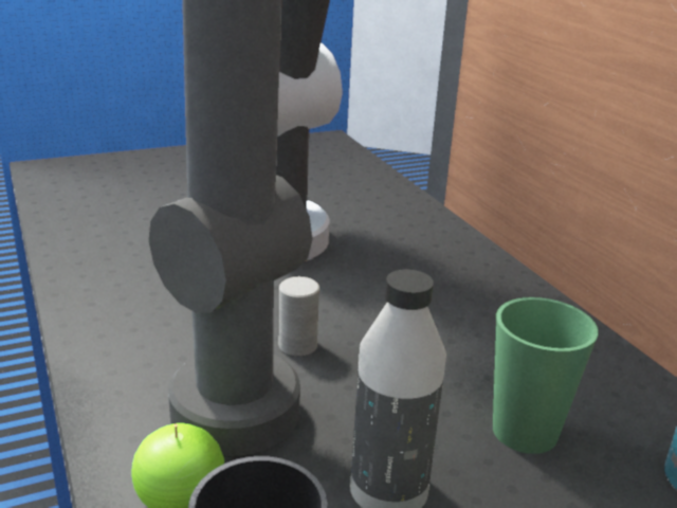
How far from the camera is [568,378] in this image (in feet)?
1.870

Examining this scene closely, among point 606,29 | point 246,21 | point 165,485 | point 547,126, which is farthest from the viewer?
point 547,126

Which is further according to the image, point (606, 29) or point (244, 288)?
point (606, 29)

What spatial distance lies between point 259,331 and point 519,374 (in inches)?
7.79

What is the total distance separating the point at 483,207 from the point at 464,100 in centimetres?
20.0

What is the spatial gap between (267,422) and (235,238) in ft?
0.512

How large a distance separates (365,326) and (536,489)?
0.819ft

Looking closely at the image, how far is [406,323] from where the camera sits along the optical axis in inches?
19.17

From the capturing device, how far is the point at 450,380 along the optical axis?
693mm

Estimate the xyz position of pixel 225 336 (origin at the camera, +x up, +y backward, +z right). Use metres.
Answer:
(-0.060, -0.564, -0.083)

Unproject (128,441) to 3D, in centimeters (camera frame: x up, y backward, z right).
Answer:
(-14.8, -60.2, -16.5)

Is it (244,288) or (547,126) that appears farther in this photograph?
(547,126)

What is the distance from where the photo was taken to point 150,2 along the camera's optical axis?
1104 mm

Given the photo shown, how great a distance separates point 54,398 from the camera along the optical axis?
647 mm

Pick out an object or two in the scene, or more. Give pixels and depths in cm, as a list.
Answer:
- cylinder (298, 315): 69.4 cm
- bottle (398, 398): 49.7 cm
- cup (536, 370): 56.5 cm

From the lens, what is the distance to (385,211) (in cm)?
102.3

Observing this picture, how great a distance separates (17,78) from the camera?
1075mm

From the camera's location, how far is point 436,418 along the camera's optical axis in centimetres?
52.3
